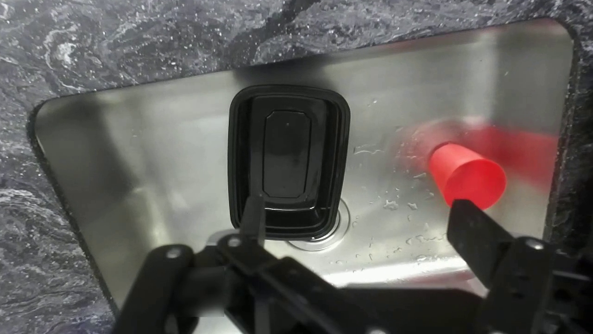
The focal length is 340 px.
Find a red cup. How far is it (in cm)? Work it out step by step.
Pixel: (468, 175)
Opposite edges: (428, 162), (499, 197)
Apparent span = √((499 − 428)² + (197 − 162)²) = 79 px
Actual span ≈ 9.8 cm
Depth = focal length × actual span / apparent span = 340 × 9.8 / 79 = 42.2 cm
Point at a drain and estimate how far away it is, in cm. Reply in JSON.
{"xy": [305, 246], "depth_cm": 55.8}
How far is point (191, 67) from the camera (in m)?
0.310
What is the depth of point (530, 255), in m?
0.108
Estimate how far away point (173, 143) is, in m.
0.477
